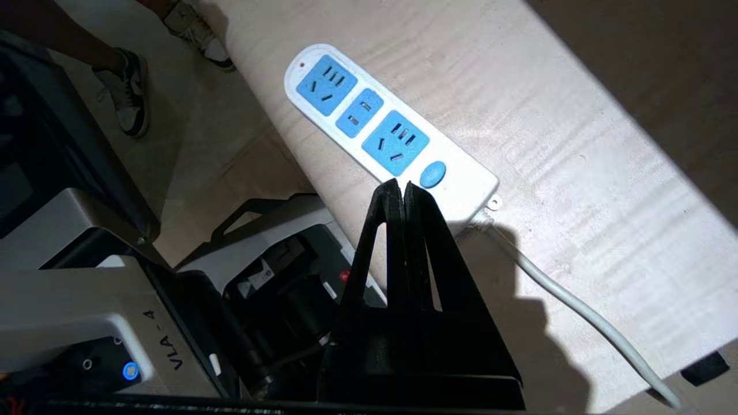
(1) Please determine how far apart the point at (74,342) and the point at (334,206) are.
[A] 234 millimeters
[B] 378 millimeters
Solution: A
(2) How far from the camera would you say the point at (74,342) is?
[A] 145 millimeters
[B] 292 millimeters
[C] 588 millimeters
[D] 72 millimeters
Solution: B
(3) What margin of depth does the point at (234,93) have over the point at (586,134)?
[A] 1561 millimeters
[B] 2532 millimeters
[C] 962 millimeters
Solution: C
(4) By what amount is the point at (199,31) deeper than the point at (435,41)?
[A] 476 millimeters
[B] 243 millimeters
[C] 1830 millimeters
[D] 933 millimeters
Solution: D
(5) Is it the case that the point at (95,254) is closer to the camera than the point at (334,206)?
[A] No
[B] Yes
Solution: A
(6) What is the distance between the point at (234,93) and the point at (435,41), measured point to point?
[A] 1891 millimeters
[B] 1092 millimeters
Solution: B
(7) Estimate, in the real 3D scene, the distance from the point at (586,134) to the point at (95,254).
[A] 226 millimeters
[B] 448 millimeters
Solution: B
